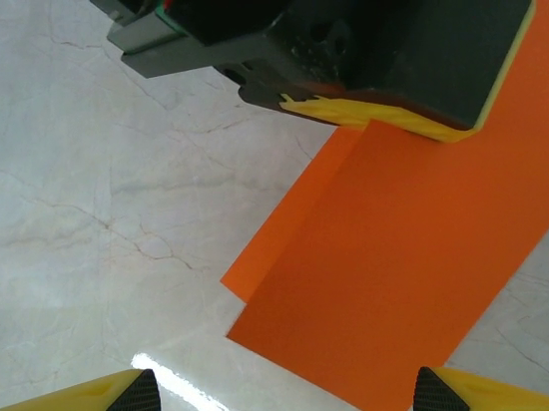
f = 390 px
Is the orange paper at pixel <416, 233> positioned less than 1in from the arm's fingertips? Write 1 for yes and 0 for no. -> 0
